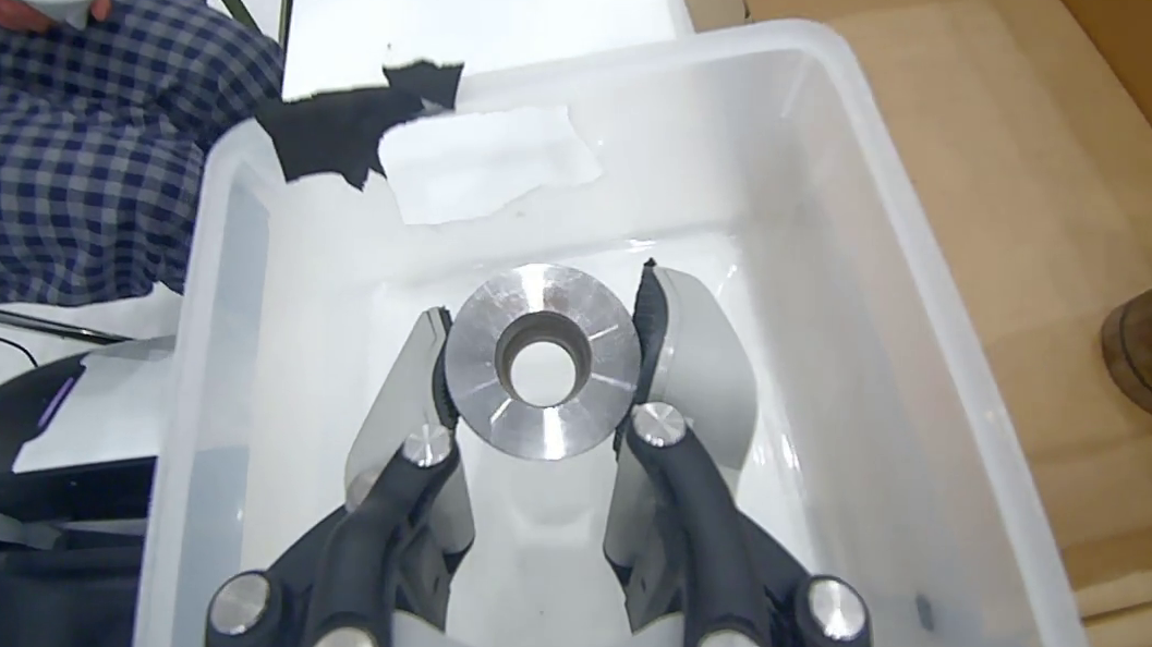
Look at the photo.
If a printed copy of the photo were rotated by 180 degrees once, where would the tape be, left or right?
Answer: Right.
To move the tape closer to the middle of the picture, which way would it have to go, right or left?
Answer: Right.
